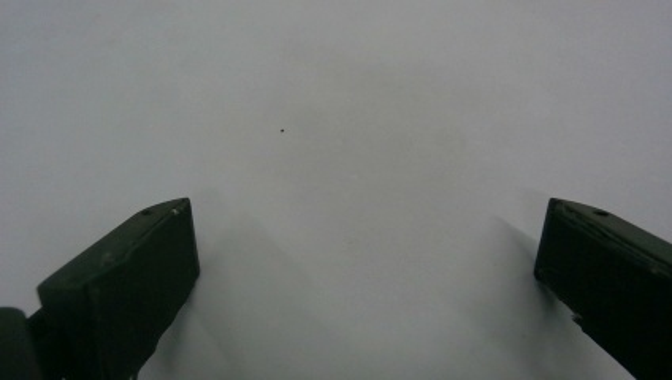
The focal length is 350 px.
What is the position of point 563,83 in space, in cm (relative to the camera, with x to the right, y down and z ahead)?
(8.5, -4.0, 12.7)

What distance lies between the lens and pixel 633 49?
0.13 metres

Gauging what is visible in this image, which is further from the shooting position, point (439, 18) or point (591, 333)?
point (439, 18)

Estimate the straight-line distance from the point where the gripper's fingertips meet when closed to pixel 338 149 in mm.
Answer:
23

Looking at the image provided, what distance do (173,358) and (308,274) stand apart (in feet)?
0.13

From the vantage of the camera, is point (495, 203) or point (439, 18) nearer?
point (495, 203)

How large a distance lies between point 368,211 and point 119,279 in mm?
67

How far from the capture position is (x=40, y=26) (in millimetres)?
139

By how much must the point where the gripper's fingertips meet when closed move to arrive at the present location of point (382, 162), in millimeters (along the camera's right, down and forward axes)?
(7, -18, 1)

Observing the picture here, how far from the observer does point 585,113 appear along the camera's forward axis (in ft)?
0.40

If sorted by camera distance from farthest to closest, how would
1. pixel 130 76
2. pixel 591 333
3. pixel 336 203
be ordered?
1. pixel 130 76
2. pixel 336 203
3. pixel 591 333

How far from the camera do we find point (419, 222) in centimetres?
10.5

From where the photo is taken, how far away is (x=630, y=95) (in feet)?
0.41

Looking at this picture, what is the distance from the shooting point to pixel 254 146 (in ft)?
0.38

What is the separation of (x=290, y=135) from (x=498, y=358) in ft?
0.29

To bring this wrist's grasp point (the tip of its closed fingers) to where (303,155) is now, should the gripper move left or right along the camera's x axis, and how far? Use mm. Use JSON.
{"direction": "left", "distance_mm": 19}

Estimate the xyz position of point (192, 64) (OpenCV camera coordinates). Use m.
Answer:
(-0.054, -0.048, 0.131)

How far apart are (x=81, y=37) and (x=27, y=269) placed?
0.09 m

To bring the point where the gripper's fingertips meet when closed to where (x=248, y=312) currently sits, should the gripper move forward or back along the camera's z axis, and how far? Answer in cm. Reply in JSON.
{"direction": "back", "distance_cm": 1.9}

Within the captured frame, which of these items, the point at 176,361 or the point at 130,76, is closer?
the point at 176,361

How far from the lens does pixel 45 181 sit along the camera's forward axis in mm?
110

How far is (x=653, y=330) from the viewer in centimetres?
6.0

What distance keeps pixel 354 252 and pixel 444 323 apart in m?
0.03

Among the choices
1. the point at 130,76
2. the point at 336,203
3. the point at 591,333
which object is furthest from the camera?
the point at 130,76

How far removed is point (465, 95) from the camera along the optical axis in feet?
0.41

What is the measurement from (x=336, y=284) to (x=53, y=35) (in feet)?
0.49

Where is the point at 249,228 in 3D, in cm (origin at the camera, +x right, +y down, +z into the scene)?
(-2.5, 1.1, 10.3)
